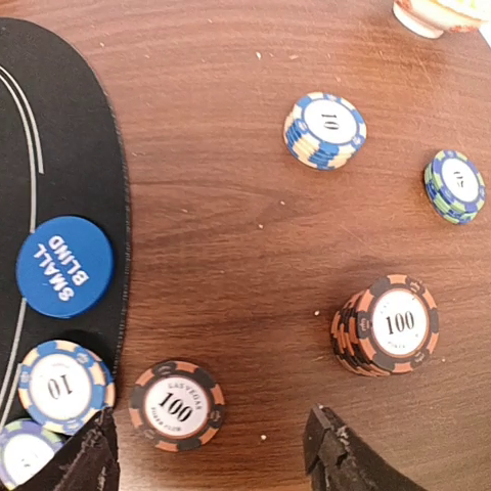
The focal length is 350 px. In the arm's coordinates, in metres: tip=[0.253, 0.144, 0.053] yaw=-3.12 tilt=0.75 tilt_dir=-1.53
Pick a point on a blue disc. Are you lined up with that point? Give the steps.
Blue disc: pixel (64, 263)
Spot straight below the gripper: (214, 409)
Error right in the picture ≈ -0.068 m
Error up in the picture ≈ 0.062 m
Picture right, in the arm's axes = (cos(yaw), sin(yaw)) = (cos(-3.12), sin(-3.12)) = (-1.000, -0.022)
Picture up, in the arm's axes = (-sin(yaw), cos(yaw)) = (0.022, -1.000)
Move = error right · picture right + error up · picture up = -0.068 · (-1.000, -0.022) + 0.062 · (0.022, -1.000) = (0.069, -0.061) m
Goal = tip + move = (0.253, 0.144) + (0.069, -0.061) = (0.322, 0.083) m
Distance to move = √(0.069² + (-0.061)²) = 0.092 m
Lined up (within 0.02 m)? 0.092 ≥ 0.02, so no
